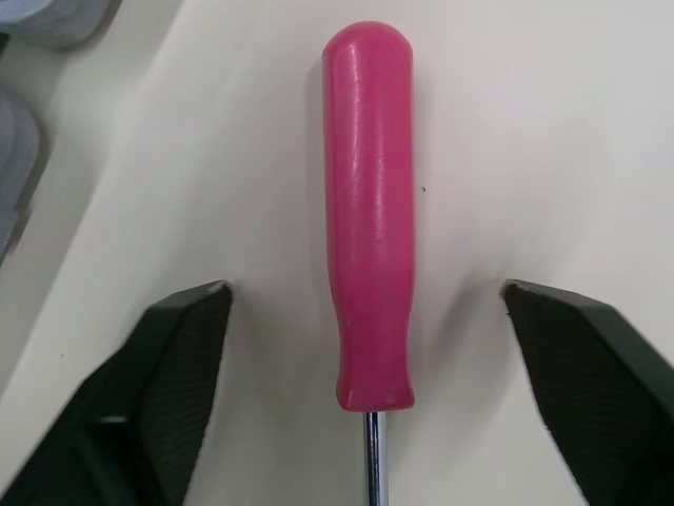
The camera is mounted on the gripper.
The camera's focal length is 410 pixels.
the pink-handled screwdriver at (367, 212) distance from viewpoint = 0.088 m.
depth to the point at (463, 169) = 0.102 m.
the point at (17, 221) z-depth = 0.100 m.
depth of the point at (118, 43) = 0.100 m.
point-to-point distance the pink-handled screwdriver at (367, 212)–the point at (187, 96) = 0.054 m.
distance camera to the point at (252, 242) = 0.102 m.
